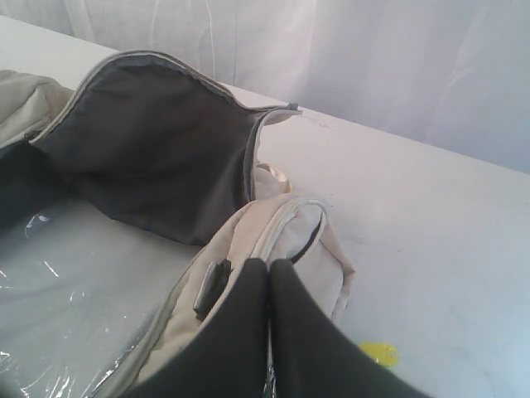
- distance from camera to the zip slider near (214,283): 30 centimeters
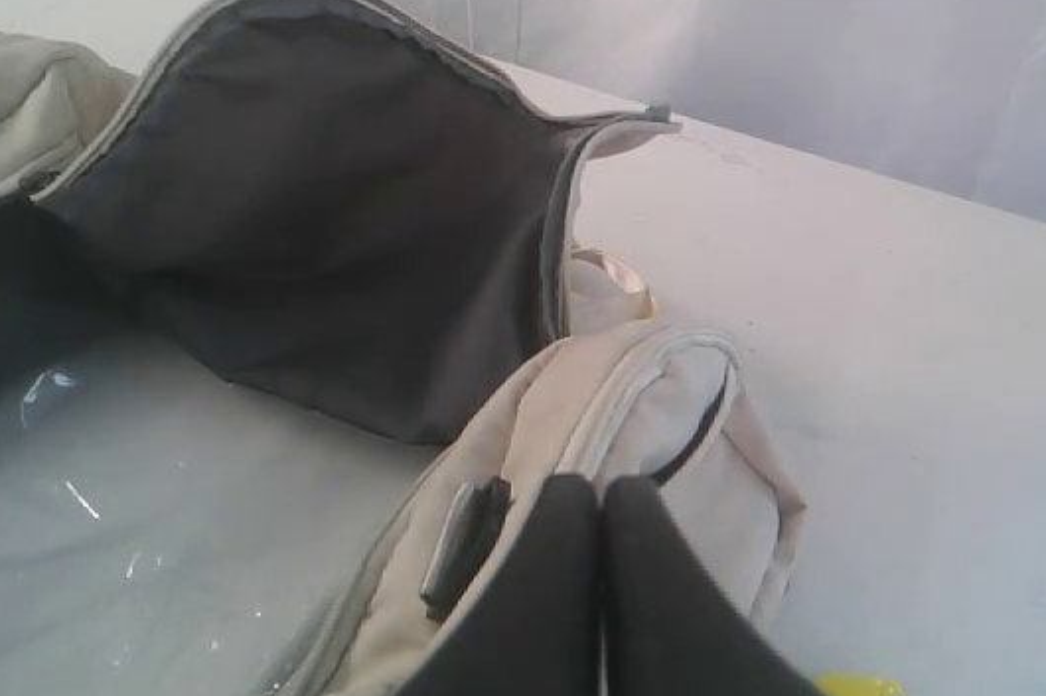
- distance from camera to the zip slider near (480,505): 31 centimeters
